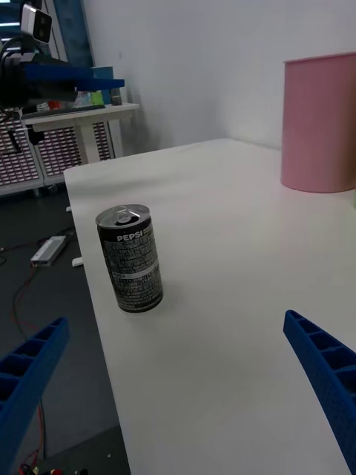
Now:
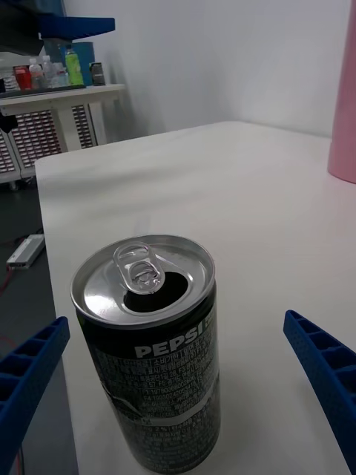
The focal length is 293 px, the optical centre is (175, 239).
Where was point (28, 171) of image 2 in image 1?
[50, 179]
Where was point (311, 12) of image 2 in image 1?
[278, 60]
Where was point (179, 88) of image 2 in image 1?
[184, 109]
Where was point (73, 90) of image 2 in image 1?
[94, 110]
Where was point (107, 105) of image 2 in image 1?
[124, 120]
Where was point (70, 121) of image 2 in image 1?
[90, 136]
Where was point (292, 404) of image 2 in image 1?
[199, 293]
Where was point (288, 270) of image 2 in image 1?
[223, 239]
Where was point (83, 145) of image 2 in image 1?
[102, 158]
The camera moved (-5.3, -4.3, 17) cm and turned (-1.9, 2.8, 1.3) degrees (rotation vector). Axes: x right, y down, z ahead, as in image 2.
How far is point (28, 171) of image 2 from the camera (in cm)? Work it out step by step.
Match in image 1: (50, 179)
Lens distortion: small
With the camera's turn undone = (50, 179) rotated by (1.9, -2.8, -1.3) degrees = (30, 170)
Disparity in x = 30 - 28 = 2 px, too small to triangulate
Depth ≈ 304.2 cm
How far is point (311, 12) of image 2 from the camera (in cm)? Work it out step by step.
Match in image 1: (278, 60)
Lens distortion: too large to triangulate
Depth ≈ 59.3 cm
